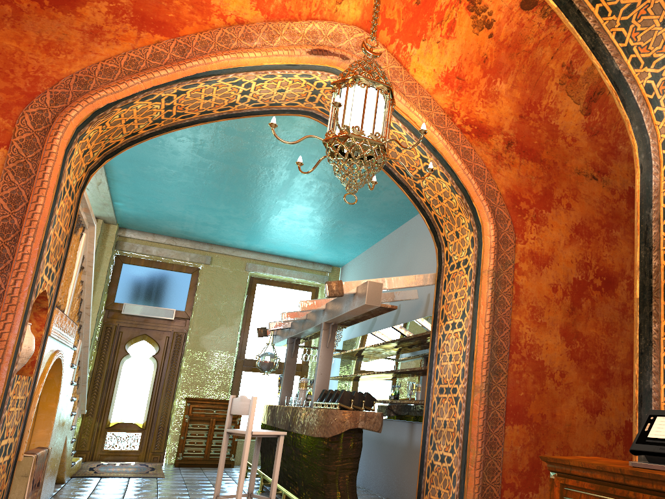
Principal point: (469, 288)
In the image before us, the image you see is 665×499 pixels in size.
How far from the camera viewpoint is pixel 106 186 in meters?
8.62

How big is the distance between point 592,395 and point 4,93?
225 inches

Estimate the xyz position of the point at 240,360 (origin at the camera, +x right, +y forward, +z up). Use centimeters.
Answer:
(-472, 1166, -151)

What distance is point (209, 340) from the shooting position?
11.4m

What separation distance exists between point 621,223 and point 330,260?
7.51m

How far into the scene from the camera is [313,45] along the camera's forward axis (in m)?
4.97

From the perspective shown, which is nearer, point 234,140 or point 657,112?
point 657,112

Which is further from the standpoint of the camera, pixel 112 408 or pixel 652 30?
pixel 112 408

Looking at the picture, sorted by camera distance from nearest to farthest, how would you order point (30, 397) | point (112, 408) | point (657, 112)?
point (657, 112), point (30, 397), point (112, 408)

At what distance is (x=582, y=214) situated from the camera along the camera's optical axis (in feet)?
20.9

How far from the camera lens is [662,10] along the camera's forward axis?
3329mm

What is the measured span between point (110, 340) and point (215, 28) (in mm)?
8232

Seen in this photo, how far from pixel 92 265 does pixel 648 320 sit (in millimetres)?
6287

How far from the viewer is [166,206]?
952cm

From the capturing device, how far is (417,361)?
7981 mm

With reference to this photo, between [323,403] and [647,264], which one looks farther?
[323,403]

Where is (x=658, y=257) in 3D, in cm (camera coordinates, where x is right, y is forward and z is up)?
(124, 356, 20)

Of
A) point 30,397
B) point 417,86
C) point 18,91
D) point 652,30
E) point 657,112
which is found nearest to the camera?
point 652,30

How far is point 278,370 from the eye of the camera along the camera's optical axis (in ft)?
39.4

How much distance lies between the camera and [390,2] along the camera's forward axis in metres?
5.13

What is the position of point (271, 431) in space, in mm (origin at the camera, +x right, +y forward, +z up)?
(-2220, 6387, -1638)

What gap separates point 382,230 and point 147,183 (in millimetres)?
3785

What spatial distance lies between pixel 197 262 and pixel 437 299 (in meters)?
7.24
